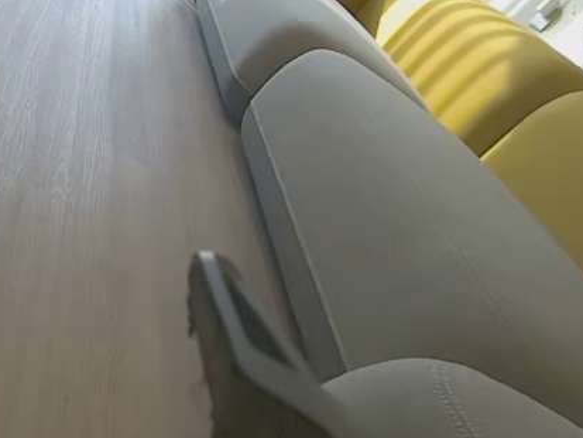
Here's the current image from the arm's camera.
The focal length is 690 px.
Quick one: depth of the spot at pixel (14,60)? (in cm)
about 139.7 cm
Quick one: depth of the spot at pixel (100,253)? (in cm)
about 107.1 cm
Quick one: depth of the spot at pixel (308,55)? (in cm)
about 189.8 cm
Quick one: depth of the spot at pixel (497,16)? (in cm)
about 258.7 cm
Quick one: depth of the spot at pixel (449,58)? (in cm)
about 254.8 cm
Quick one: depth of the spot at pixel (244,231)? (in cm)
about 159.4 cm
